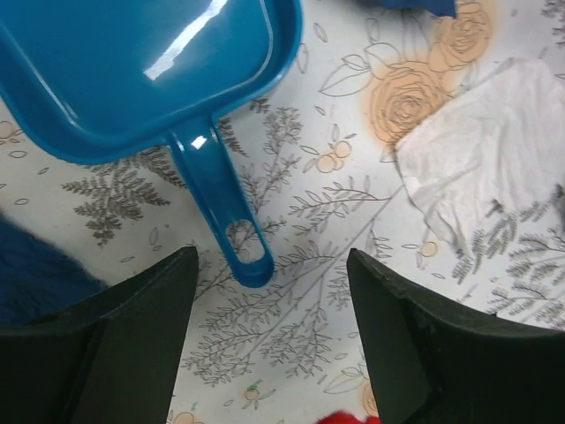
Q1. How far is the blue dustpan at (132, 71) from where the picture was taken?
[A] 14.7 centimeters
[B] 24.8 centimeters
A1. A

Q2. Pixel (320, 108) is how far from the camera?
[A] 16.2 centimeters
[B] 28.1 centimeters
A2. A

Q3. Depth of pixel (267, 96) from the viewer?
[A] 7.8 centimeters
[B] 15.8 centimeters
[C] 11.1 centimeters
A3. B

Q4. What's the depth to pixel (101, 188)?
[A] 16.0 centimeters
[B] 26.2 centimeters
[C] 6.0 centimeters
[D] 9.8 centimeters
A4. A

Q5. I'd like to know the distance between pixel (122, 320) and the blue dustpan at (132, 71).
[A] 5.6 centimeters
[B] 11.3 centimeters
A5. B

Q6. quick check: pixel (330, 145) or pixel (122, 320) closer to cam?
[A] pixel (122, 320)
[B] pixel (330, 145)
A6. A

